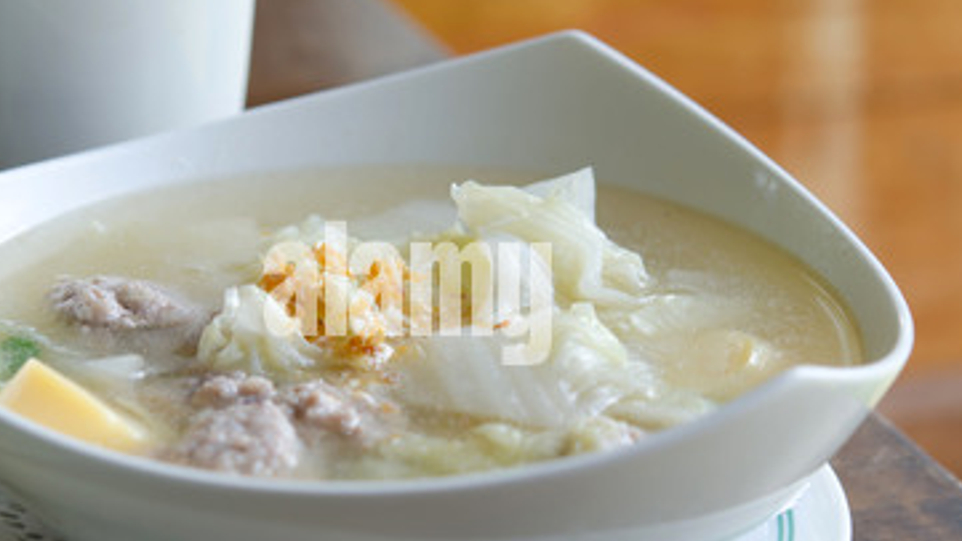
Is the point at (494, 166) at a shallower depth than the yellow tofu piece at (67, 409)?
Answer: no
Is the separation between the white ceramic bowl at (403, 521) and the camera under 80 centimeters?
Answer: yes
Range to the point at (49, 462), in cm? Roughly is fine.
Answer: 43
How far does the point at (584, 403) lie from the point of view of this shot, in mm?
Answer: 477
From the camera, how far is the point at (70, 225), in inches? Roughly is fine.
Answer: 22
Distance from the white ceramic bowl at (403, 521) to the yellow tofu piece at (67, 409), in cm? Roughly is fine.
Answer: 8
